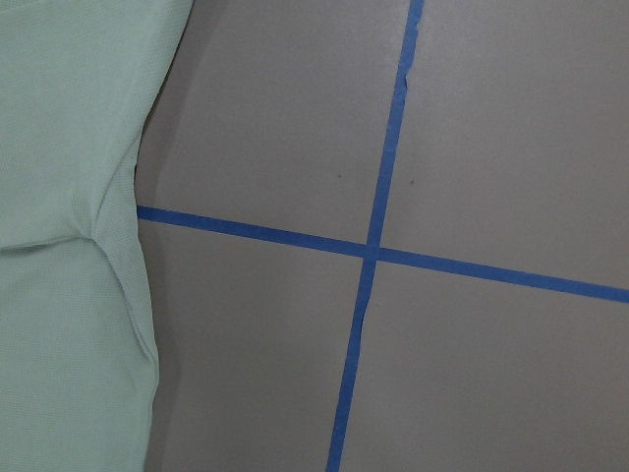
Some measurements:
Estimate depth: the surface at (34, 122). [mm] 337mm
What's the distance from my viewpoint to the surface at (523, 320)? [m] 0.339m
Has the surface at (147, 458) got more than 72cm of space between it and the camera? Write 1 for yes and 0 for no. 0
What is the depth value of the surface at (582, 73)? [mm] 343mm
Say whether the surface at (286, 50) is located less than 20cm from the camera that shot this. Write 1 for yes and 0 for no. 0
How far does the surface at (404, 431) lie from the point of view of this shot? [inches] 13.3in
